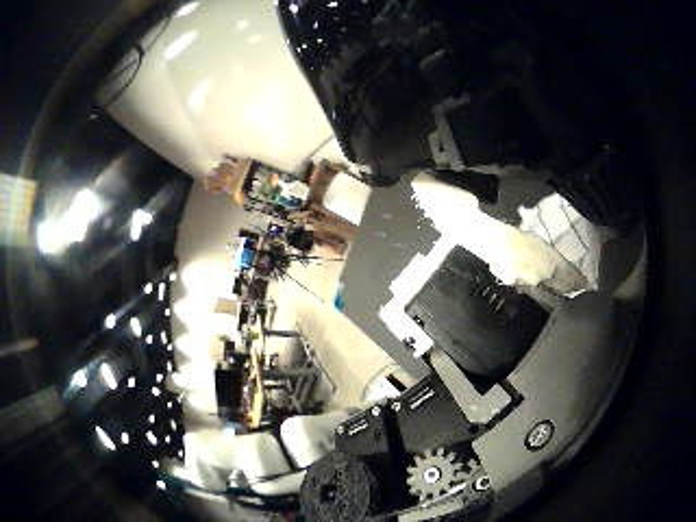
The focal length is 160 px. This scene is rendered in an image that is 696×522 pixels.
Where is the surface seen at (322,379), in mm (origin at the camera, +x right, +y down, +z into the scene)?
(-290, 1539, 1781)

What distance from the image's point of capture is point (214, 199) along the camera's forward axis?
4118 millimetres

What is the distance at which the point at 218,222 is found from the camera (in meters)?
4.27

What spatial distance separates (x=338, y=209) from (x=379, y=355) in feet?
4.05

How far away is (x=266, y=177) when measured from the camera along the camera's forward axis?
3.633 feet

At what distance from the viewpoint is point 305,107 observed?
0.74m

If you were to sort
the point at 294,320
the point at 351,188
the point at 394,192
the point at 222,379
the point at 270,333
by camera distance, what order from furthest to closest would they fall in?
the point at 294,320 > the point at 270,333 > the point at 222,379 > the point at 351,188 > the point at 394,192

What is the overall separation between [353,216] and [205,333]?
6146 millimetres

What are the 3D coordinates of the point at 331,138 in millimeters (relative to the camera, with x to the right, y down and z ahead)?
(-100, -830, 995)

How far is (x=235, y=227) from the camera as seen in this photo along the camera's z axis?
4.58 metres

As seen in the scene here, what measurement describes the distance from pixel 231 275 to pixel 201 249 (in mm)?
1275

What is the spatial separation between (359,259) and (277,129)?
3.959 feet

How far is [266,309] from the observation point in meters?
4.28

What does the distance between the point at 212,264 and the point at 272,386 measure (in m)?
3.99

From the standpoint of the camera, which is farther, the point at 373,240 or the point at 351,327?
the point at 351,327

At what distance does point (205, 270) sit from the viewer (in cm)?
412.5

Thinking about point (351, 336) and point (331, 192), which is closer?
point (331, 192)

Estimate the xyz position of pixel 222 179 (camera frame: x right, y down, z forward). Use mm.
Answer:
(-1460, -926, 1560)

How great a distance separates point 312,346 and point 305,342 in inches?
6.33

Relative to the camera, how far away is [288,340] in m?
2.88

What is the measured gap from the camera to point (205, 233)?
407.1 cm

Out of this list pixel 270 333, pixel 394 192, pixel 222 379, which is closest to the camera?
pixel 394 192

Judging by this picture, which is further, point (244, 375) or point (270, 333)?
point (270, 333)
